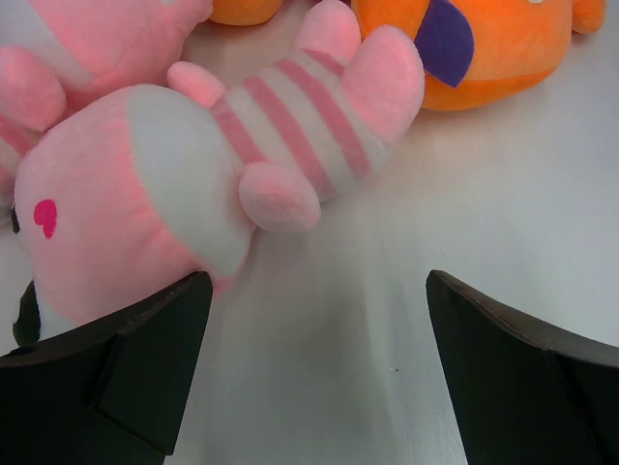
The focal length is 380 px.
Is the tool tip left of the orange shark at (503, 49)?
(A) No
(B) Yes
(B) Yes
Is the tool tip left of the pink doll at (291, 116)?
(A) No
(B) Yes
(A) No
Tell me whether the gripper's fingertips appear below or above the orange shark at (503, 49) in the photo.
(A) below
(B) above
(A) below
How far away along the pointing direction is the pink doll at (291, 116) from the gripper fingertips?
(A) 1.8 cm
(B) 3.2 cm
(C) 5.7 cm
(C) 5.7 cm
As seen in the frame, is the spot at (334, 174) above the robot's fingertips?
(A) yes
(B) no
(A) yes
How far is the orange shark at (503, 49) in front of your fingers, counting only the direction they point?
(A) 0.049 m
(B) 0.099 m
(B) 0.099 m
